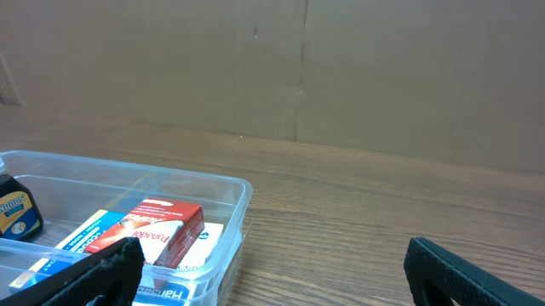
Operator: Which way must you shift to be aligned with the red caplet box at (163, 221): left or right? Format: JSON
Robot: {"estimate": "left"}
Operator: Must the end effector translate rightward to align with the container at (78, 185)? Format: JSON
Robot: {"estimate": false}
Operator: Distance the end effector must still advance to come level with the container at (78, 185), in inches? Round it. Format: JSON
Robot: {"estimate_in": 9}
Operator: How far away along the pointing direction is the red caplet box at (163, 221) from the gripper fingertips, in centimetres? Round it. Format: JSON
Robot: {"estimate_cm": 14}
